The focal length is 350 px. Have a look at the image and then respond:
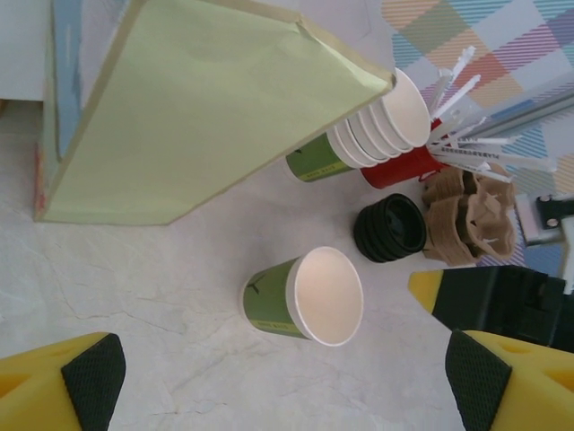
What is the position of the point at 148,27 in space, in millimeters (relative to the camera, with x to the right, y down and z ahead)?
(-38, -54, 99)

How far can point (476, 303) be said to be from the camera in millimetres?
244

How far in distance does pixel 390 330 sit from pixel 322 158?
11.67 inches

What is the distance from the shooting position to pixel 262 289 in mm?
341

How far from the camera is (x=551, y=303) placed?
0.724ft

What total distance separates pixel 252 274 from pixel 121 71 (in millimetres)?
307

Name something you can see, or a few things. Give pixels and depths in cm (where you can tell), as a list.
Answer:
- light green paper bag [206,109]: 14.9 cm
- cup [309,296]

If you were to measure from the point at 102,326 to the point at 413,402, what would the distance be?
462 mm

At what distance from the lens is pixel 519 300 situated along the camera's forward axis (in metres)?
0.234

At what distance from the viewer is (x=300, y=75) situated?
137 millimetres

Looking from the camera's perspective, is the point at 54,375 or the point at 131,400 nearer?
the point at 54,375

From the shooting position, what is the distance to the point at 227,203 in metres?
0.400

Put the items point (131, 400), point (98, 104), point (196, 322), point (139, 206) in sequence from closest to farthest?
point (98, 104)
point (139, 206)
point (131, 400)
point (196, 322)

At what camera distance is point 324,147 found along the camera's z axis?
1.318ft

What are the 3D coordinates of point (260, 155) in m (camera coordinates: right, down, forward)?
(-0.012, -0.035, 0.204)

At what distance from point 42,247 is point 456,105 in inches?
33.72

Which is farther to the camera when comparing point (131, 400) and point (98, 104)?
point (131, 400)

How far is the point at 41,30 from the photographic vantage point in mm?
255
